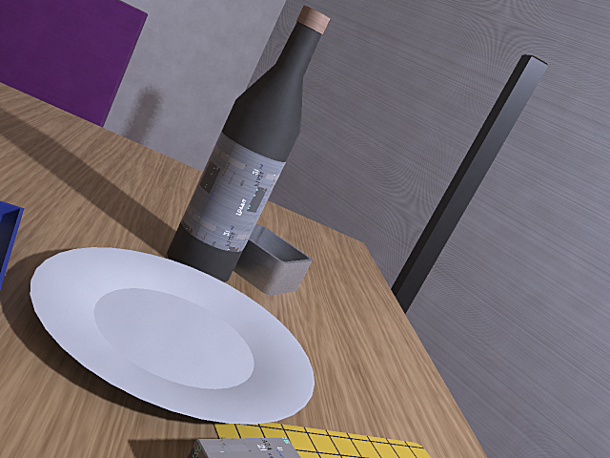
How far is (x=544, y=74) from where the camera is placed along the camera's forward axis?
2.699 meters

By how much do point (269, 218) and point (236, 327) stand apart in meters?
0.444

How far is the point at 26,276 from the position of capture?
0.512m

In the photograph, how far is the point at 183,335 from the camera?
20.98 inches

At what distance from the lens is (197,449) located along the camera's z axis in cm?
37.1

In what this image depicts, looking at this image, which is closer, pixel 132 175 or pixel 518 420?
pixel 132 175

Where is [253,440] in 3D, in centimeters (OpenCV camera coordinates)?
(-3.3, 13.5, 39.8)

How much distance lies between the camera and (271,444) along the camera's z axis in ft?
1.325

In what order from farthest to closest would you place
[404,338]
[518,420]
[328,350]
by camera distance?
[518,420]
[404,338]
[328,350]

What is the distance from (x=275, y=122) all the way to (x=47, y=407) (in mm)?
350

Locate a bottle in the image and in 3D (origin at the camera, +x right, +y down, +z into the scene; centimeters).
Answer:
(247, 158), at (-5.9, -7.1, 63.4)

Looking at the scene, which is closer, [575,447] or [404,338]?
[404,338]

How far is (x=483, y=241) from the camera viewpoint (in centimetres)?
278.3

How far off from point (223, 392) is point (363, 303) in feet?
1.310

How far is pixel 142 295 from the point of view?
1.852 ft

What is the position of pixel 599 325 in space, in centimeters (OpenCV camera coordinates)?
(113.8, 37.4, 240.9)

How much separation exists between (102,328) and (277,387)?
0.484 ft

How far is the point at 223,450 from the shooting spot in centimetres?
37.5

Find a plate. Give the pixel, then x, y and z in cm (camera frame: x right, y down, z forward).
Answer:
(172, 335), at (-11.2, 8.9, 52.4)

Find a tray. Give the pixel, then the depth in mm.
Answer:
(270, 267), 712 mm
